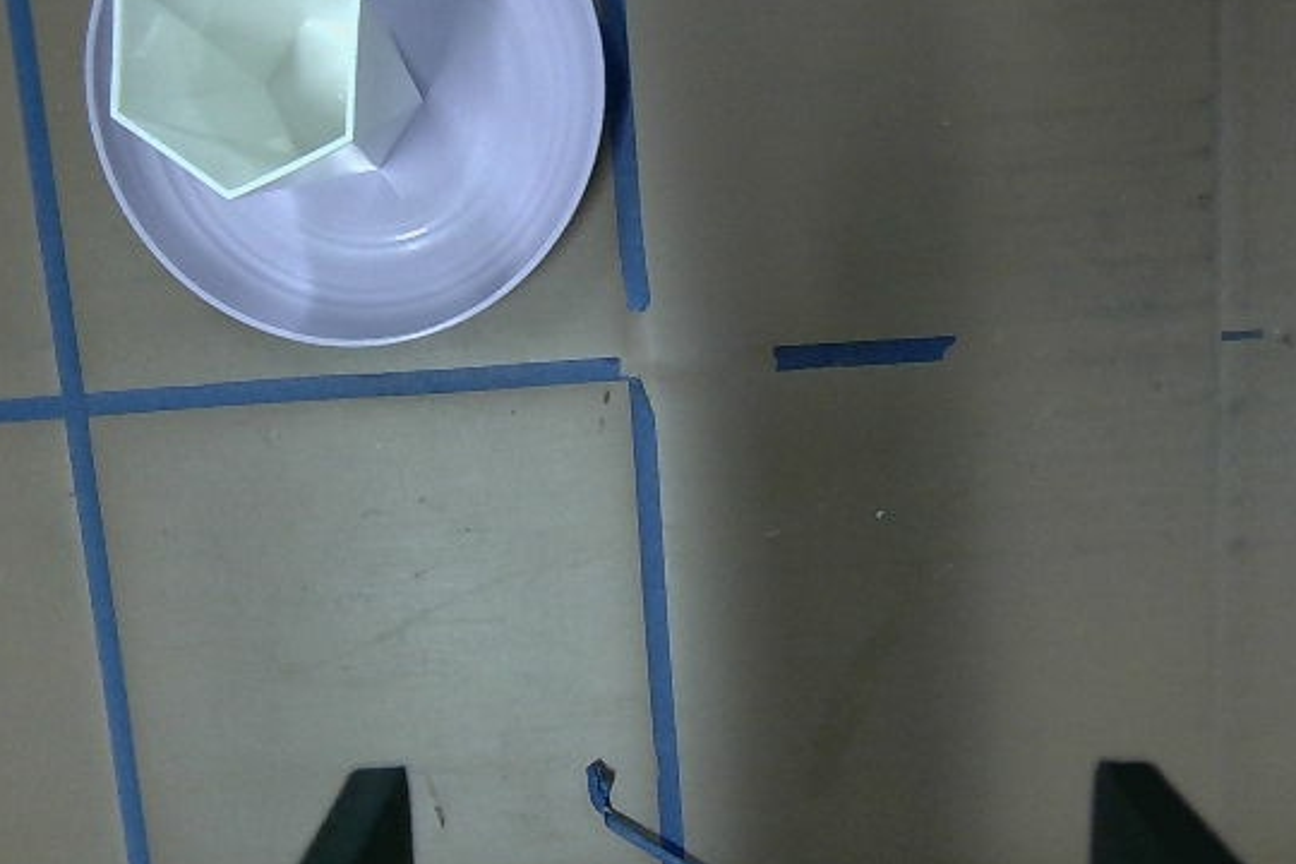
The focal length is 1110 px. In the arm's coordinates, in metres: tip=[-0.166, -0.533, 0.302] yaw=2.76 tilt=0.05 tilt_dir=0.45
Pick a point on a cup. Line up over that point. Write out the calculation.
Cup: pixel (234, 49)
Spot straight below the gripper: (723, 411)
Error right in the picture ≈ -0.183 m
Error up in the picture ≈ 0.143 m
Picture right, in the arm's axes = (cos(yaw), sin(yaw)) = (cos(2.76), sin(2.76)) = (-0.928, 0.372)
Picture up, in the arm's axes = (-sin(yaw), cos(yaw)) = (-0.372, -0.928)
Move = error right × picture right + error up × picture up = -0.183 × (-0.928, 0.372) + 0.143 × (-0.372, -0.928) = (0.117, -0.201) m
Goal = tip + move = (-0.166, -0.533) + (0.117, -0.201) = (-0.049, -0.734) m
Distance to move = √(0.117² + (-0.201)²) = 0.233 m
Lined up before the move (within 0.02 m)? 0.233 ≥ 0.02, so no
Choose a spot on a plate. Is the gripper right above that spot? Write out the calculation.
Plate: pixel (426, 229)
Spot straight below the gripper: (723, 411)
Error right in the picture ≈ -0.121 m
Error up in the picture ≈ 0.076 m
Picture right, in the arm's axes = (cos(yaw), sin(yaw)) = (cos(2.76), sin(2.76)) = (-0.928, 0.372)
Picture up, in the arm's axes = (-sin(yaw), cos(yaw)) = (-0.372, -0.928)
Move = error right × picture right + error up × picture up = -0.121 × (-0.928, 0.372) + 0.076 × (-0.372, -0.928) = (0.084, -0.116) m
Goal = tip + move = (-0.166, -0.533) + (0.084, -0.116) = (-0.082, -0.649) m
Distance to move = √(0.084² + (-0.116)²) = 0.143 m
Lined up (within 0.02 m)? 0.143 ≥ 0.02, so no
